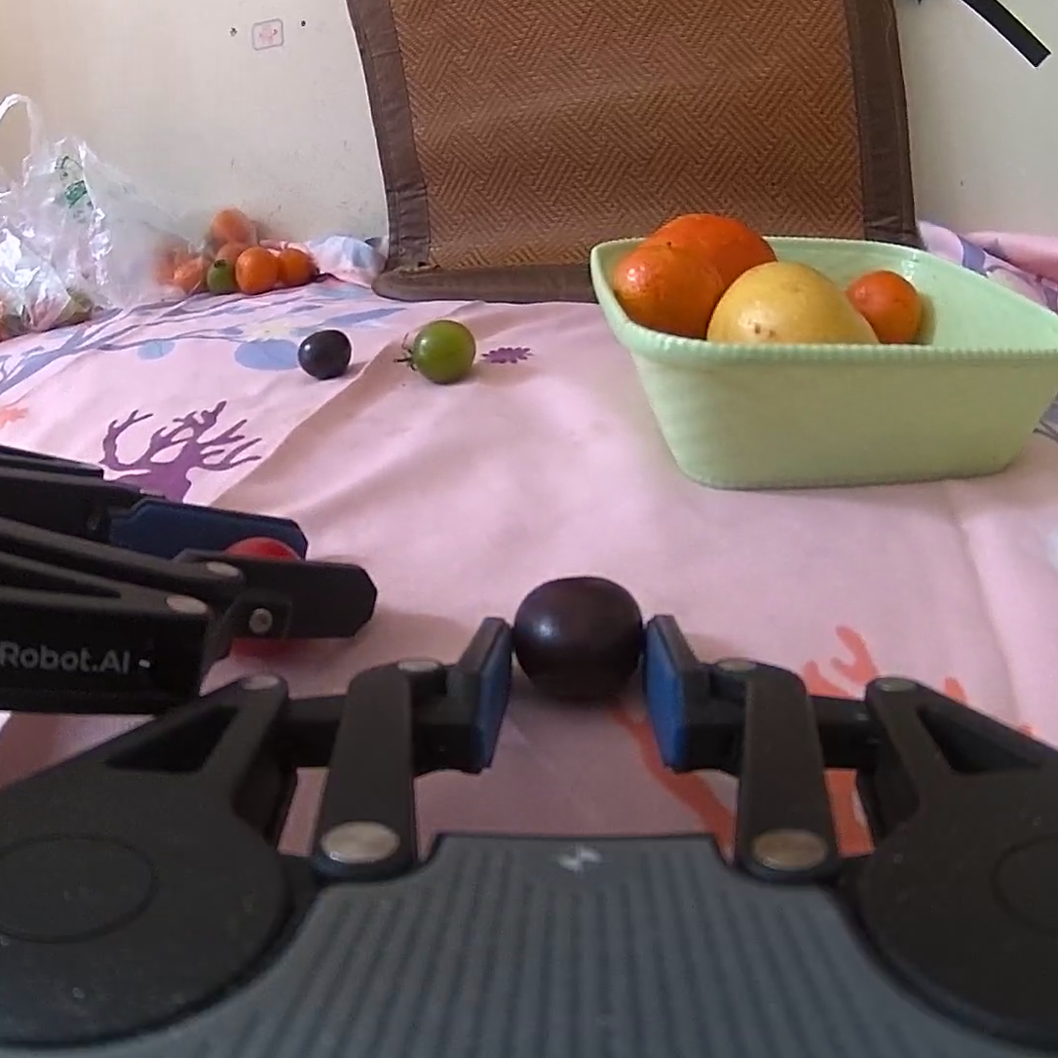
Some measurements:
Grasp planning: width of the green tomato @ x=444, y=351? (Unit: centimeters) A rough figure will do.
Around 3 cm across.
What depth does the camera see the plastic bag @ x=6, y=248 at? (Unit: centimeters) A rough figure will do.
49 cm.
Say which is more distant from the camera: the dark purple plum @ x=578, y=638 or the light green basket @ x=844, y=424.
I think the light green basket.
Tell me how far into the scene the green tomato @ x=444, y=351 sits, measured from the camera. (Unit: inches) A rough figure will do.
Roughly 12 in.
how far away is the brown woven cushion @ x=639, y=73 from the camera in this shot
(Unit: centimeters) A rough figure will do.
Maybe 44 cm.
